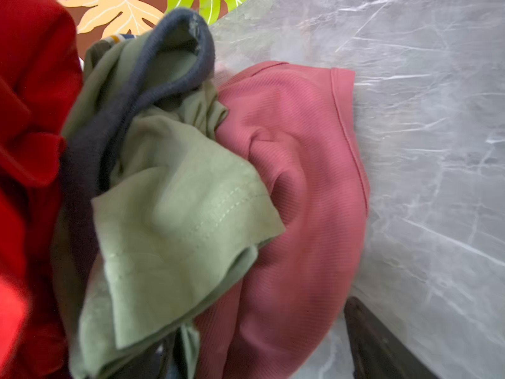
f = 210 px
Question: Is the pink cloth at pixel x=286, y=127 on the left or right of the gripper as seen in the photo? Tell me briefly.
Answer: Going by the photo, right.

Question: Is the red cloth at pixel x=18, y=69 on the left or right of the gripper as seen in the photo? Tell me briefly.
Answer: Going by the photo, left.

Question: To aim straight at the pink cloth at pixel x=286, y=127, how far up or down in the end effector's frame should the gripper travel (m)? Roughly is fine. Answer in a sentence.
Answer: Shift 0.06 m up to line up.

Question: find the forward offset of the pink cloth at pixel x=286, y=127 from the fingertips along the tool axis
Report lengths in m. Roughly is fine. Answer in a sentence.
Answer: That'd be 0.08 m.

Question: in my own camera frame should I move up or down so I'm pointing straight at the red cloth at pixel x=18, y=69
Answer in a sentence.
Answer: I'd say up.

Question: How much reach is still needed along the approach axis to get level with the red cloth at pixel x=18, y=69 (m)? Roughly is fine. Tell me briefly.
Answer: Still 0.03 m.

